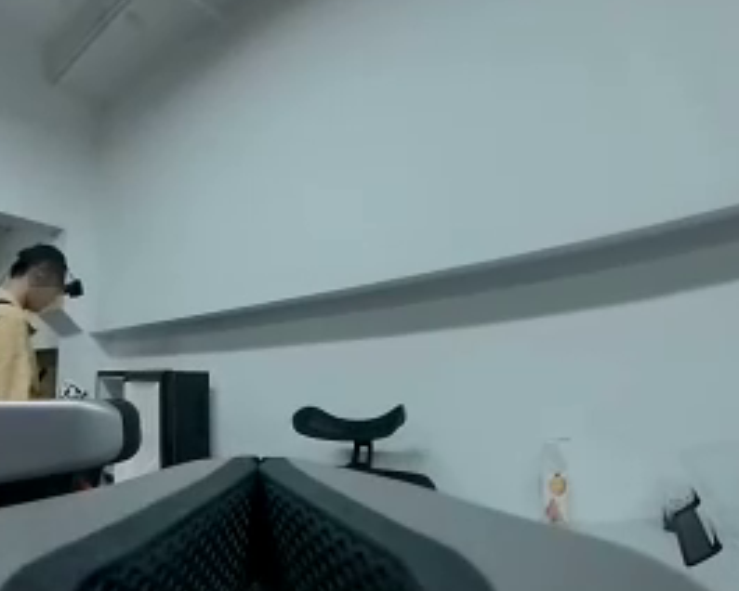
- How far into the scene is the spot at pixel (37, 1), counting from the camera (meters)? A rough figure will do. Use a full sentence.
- In camera coordinates, the spot at pixel (37, 1) has a depth of 1.55 meters.
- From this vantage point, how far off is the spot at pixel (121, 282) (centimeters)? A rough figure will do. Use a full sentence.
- The spot at pixel (121, 282) has a depth from the camera of 199 centimeters.
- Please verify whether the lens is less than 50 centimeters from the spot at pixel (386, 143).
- No.
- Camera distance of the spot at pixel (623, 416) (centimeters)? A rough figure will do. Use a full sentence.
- The spot at pixel (623, 416) has a depth from the camera of 107 centimeters.
